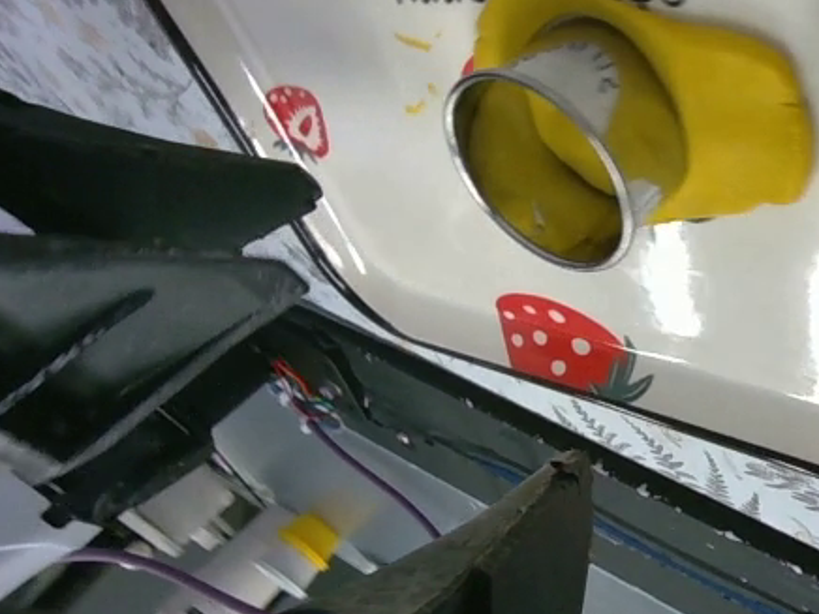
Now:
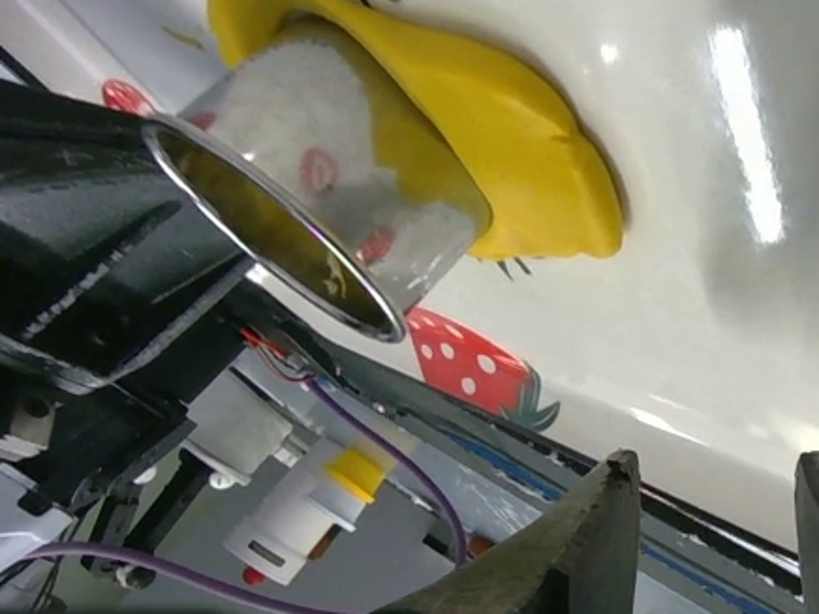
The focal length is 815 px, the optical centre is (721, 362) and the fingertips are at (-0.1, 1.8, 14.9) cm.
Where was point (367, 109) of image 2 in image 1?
[615, 92]
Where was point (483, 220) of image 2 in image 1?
[674, 187]
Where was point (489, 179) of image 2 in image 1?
[705, 144]
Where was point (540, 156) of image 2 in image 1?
[766, 119]
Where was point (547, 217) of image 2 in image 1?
[749, 172]
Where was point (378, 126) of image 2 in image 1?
[619, 107]
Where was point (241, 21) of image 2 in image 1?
[510, 25]
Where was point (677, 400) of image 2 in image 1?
[782, 354]
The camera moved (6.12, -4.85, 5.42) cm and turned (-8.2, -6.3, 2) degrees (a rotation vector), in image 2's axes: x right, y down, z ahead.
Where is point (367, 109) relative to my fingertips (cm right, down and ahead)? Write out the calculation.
Same point in image 1: (615, 92)
Lens distortion: small
Corrected for the turn = (615, 92) rotated by (8.2, 6.3, -2) degrees = (690, -39)
Parallax in x = 690 - 367 = 323 px
Pixels from centre = 690 - 721 = -31 px
Depth = (focal length * move right - pixels from centre * move ahead) / parallax = (815 * 6.12 - (-31) * 5.42) / 323 = (4987.8 - (-168.02)) / 323 = 5155.82 / 323 = 16.0 cm
Right of the camera = (x - centre x) * depth / focal length = (367 - 721) * 16.0 / 815 = -6.9 cm
Down from the camera = (y - centre y) * depth / focal length = (109 - 362) * 16.0 / 815 = -5.0 cm
Offset = (right, down, depth) - fingertips = (-6.9, -5.0, 16.0) - (-0.1, 1.8, 14.9) = (-6.8, -6.8, 1.1) cm
Would closing now pinch that exact spot? no
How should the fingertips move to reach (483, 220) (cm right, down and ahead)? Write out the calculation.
Same point in image 1: (674, 187)
Lens distortion: small
Corrected for the turn = (674, 187) rotated by (8.2, 6.3, -2) degrees = (755, 61)
Parallax in x = 755 - 483 = 272 px
Pixels from centre = 755 - 721 = 34 px
Depth = (focal length * move right - pixels from centre * move ahead) / parallax = (815 * 6.12 - 34 * 5.42) / 272 = (4987.8 - 184.28) / 272 = 4803.52 / 272 = 17.7 cm
Right of the camera = (x - centre x) * depth / focal length = (483 - 721) * 17.7 / 815 = -5.2 cm
Down from the camera = (y - centre y) * depth / focal length = (220 - 362) * 17.7 / 815 = -3.1 cm
Offset = (right, down, depth) - fingertips = (-5.2, -3.1, 17.7) - (-0.1, 1.8, 14.9) = (-5.1, -4.9, 2.8) cm
Would closing now pinch that exact spot? no
